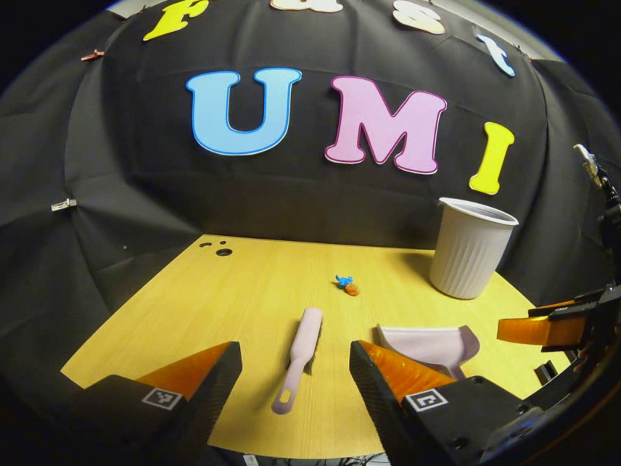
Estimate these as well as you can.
I want to know how far point 157,337 is from the camera. In centimetres, please. approx. 33 cm
Point 351,406 is it farther from camera than point 288,104? Write 1 for yes and 0 for no. 0
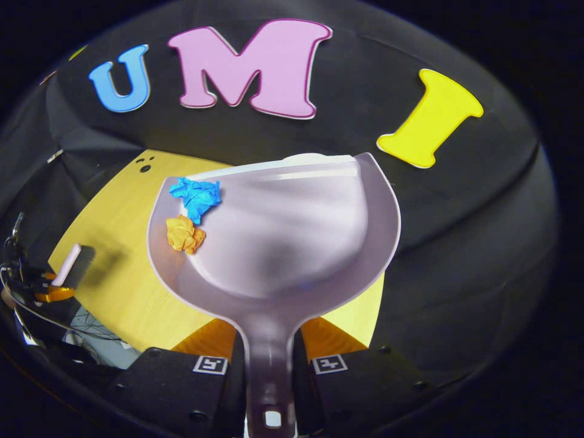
I want to know how far point 142,199 is from the camera. In centimetres, please. approx. 43 cm
Point 224,134 is it farther from camera than point 375,295? Write 1 for yes and 0 for no. 1
